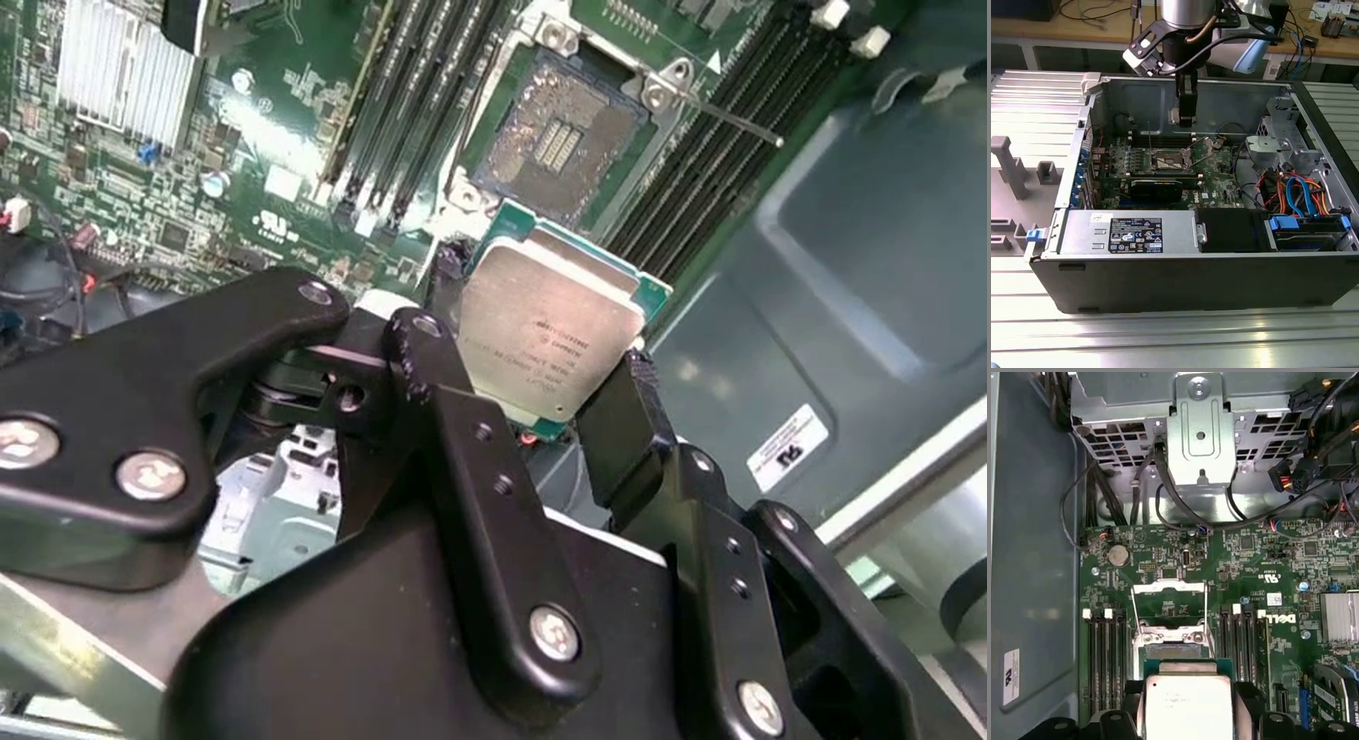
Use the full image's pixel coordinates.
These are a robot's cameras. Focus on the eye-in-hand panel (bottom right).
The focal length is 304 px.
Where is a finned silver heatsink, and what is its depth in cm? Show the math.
Pixel: (1351, 616)
Edges: (1349, 592), (1352, 641)
Span in the image = √((1352 - 1349)² + (641 - 592)²) = 49 px
Actual span ≈ 4.2 cm
Distance from the camera = focal length × actual span / span in the image = 304 × 4.2 / 49 = 26.1 cm
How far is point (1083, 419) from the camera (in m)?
0.23
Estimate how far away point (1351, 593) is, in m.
0.27
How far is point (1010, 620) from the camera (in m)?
0.18
